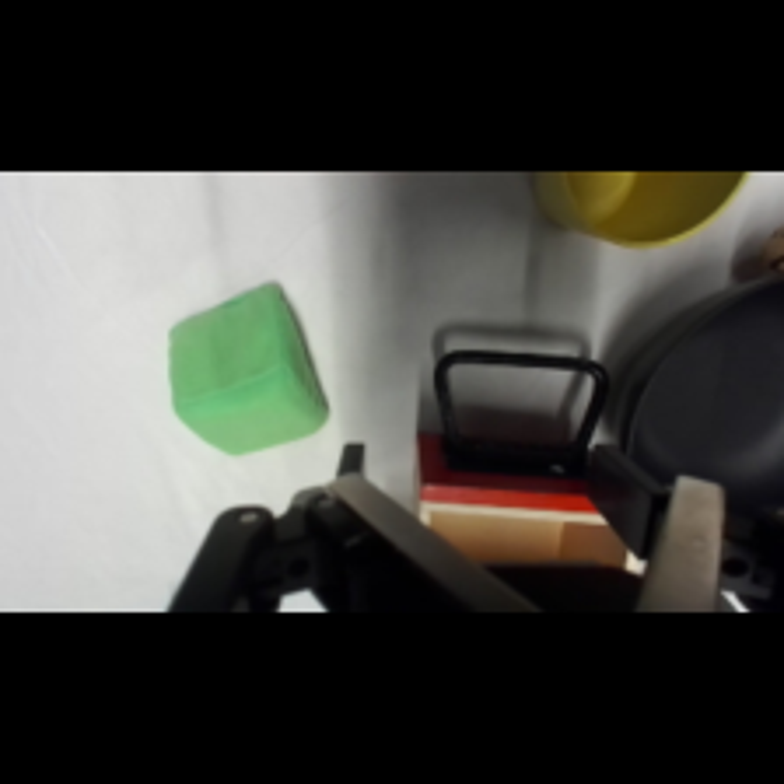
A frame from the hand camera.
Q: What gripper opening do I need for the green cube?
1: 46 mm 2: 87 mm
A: 2: 87 mm
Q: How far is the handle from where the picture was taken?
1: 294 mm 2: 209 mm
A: 1: 294 mm
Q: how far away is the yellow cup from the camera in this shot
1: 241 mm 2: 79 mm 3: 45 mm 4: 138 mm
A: 1: 241 mm
